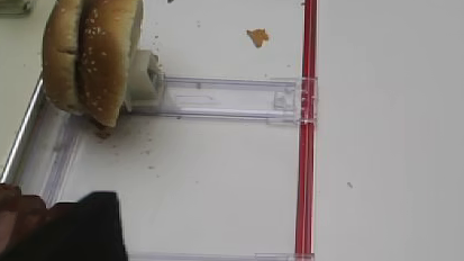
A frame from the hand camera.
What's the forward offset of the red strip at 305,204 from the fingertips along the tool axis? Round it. ~0.21 metres
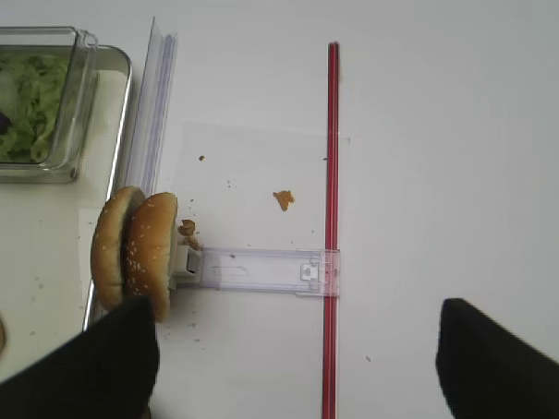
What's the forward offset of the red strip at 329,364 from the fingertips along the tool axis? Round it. ~0.18 metres
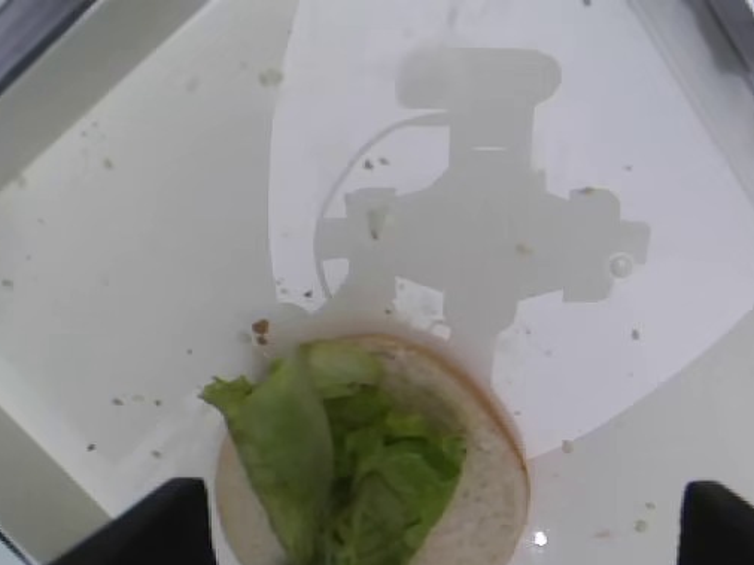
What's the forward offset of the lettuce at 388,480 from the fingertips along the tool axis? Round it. ~0.06 metres
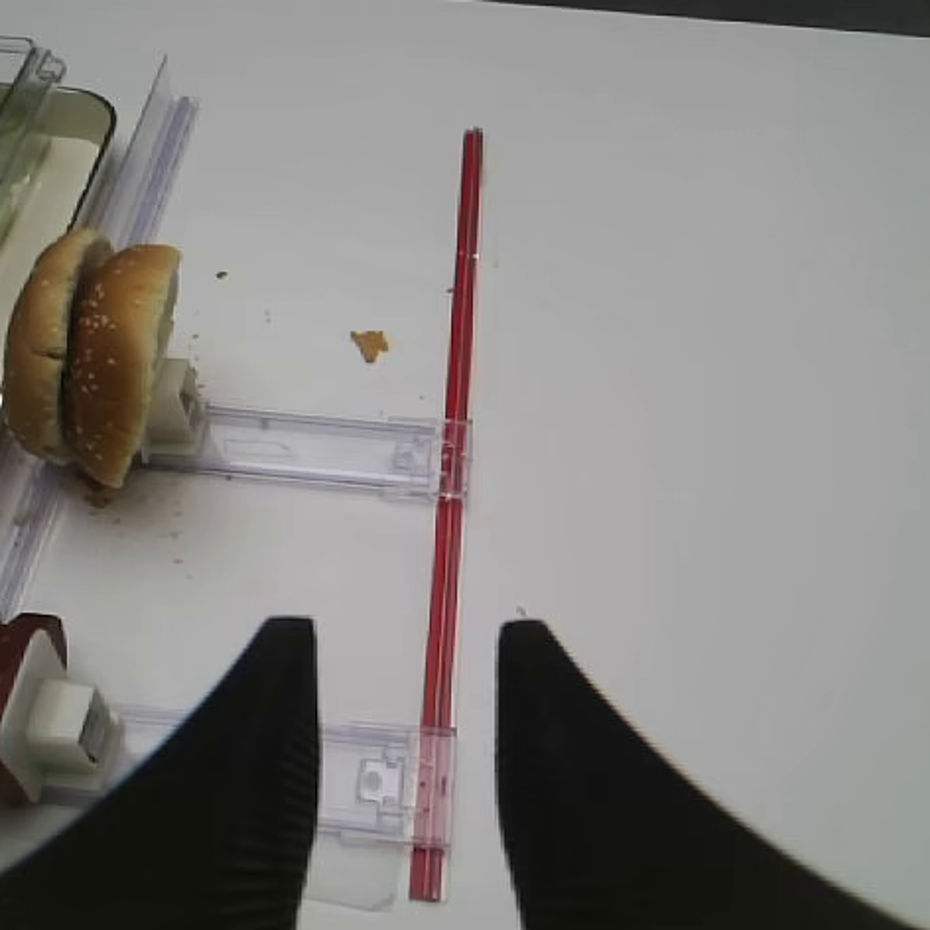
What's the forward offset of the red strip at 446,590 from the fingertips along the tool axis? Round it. ~0.23 metres
